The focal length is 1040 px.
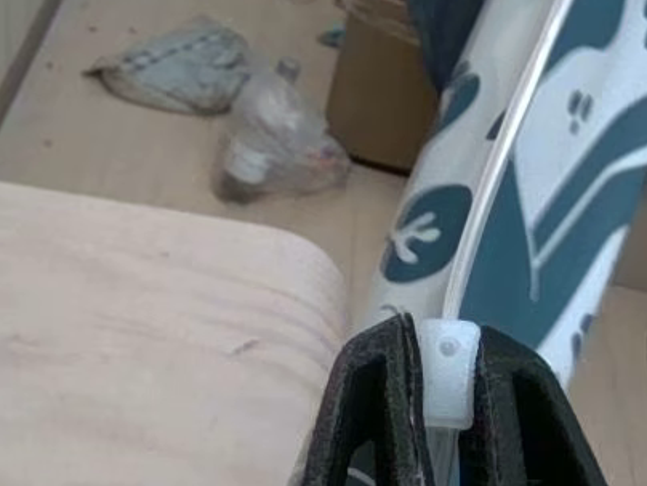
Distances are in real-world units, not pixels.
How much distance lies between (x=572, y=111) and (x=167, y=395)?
20.1 centimetres

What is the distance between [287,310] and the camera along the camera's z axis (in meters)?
0.371

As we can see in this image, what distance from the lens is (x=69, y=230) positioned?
0.379 meters

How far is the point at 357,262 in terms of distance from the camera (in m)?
1.470

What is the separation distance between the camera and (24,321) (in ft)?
1.126

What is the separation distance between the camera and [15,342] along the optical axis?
13.25 inches

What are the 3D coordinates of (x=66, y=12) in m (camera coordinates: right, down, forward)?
(-0.441, -0.390, 1.878)

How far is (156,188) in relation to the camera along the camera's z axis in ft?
5.132

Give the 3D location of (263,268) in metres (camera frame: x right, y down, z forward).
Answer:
(-0.022, 0.010, 0.385)

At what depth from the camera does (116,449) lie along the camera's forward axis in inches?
12.19

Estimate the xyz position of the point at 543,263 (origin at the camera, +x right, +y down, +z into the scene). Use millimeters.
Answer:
(33, 3, 158)

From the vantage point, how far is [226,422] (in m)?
0.325

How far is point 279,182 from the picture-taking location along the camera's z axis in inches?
61.21
